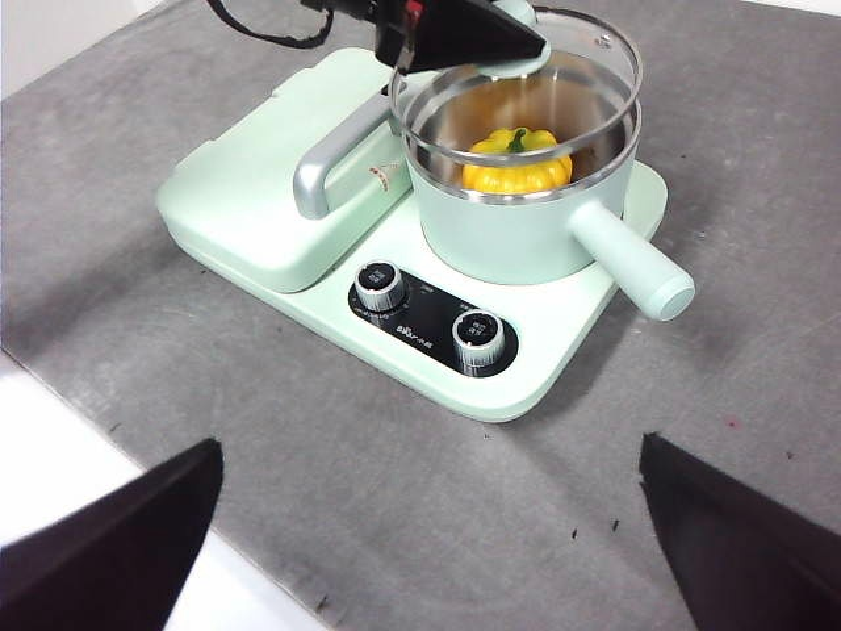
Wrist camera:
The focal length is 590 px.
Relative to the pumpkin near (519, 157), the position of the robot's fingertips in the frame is lower.
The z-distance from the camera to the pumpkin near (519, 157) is 357mm.
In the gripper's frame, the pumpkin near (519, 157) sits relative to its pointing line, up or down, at 31mm up.
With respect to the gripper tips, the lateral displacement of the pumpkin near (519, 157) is 53mm right.
